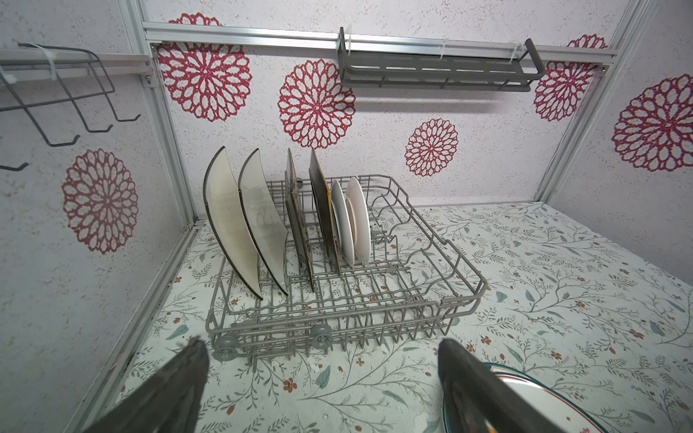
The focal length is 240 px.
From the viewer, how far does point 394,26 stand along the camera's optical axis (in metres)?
0.584

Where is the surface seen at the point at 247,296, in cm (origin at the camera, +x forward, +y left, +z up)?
(47.5, 15.4, -14.9)

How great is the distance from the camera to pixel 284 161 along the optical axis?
27.91 inches

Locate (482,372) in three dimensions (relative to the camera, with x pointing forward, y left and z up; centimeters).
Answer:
(7.1, -4.6, -4.3)

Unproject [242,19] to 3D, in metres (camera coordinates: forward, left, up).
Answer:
(0.538, 0.186, 0.407)

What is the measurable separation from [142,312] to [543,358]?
72.9cm

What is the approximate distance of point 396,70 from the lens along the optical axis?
54.0 centimetres

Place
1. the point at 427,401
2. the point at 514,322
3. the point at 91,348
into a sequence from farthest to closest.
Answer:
the point at 514,322 > the point at 91,348 > the point at 427,401

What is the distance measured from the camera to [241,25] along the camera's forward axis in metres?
0.542

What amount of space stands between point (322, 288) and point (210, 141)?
0.471 m

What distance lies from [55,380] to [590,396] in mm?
750

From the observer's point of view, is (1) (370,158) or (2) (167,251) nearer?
(2) (167,251)

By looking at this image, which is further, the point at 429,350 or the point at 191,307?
the point at 191,307

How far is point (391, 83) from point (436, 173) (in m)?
0.360

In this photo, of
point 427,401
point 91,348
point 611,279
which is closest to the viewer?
point 427,401

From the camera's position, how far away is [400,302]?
46.5 centimetres

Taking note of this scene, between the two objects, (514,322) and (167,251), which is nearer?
(514,322)

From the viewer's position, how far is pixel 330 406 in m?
0.327

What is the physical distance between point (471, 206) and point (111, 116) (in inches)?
37.72

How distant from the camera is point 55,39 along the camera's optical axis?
341 mm

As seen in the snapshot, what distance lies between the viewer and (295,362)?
0.373 metres

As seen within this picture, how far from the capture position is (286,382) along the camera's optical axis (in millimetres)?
350

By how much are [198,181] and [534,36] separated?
3.233 feet
